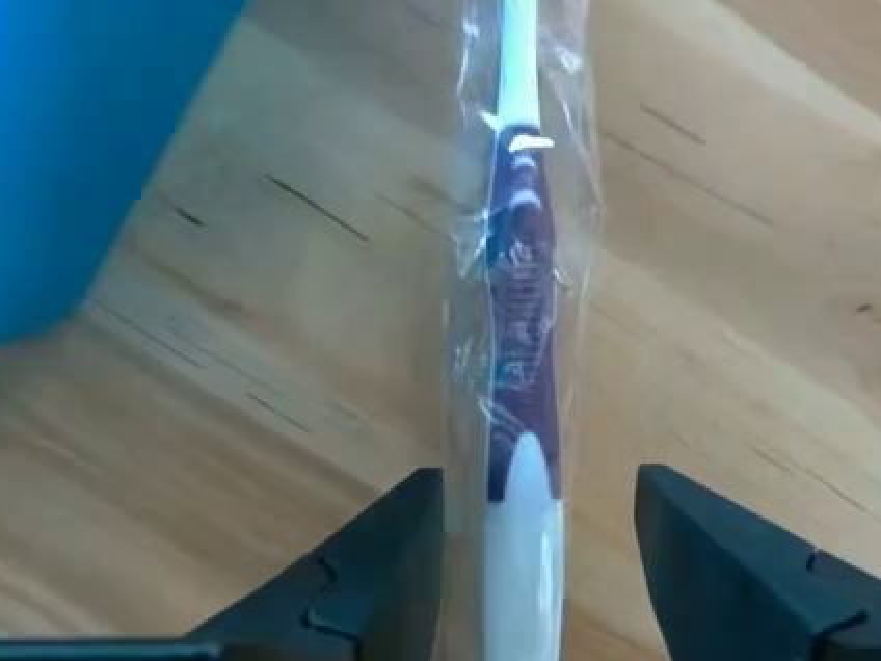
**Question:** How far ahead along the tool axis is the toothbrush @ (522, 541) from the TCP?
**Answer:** 7 mm

